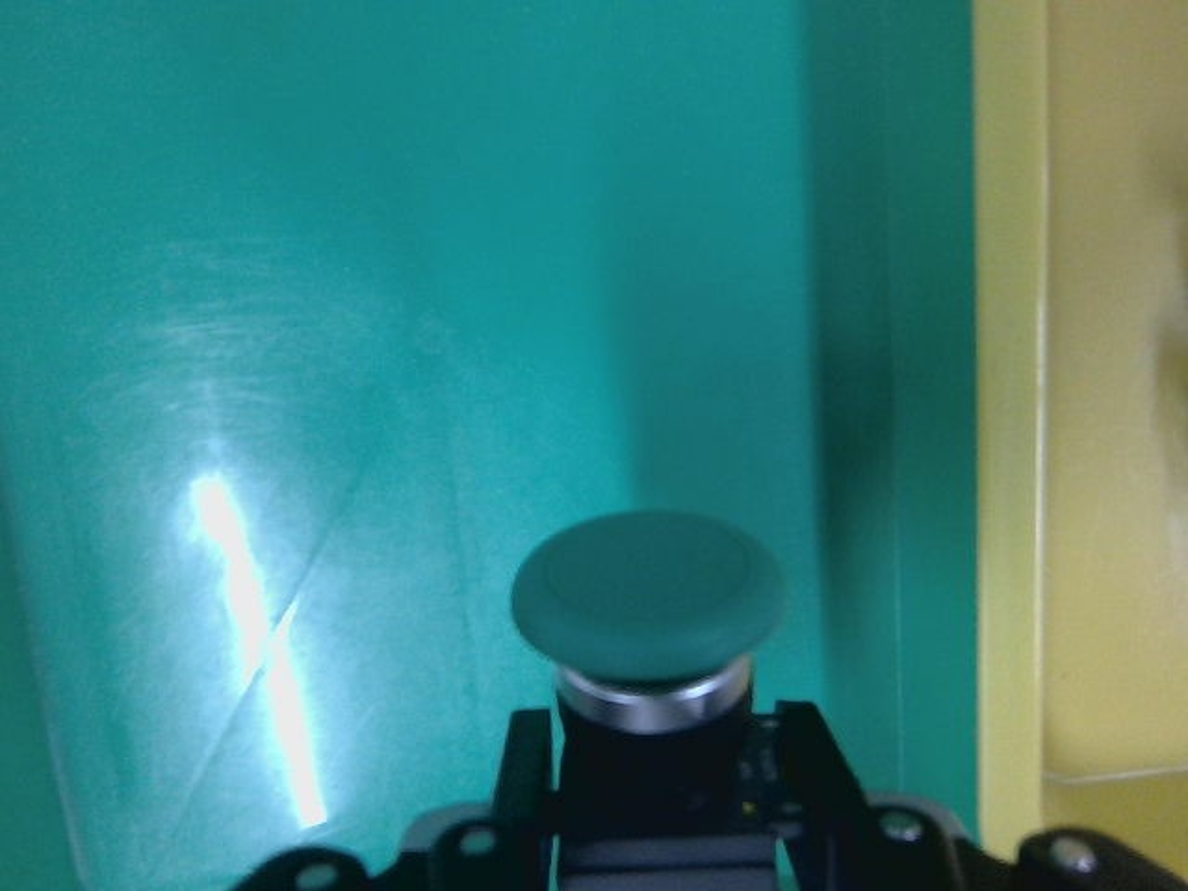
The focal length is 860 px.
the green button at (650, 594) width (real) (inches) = 1.6
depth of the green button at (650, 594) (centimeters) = 12.9
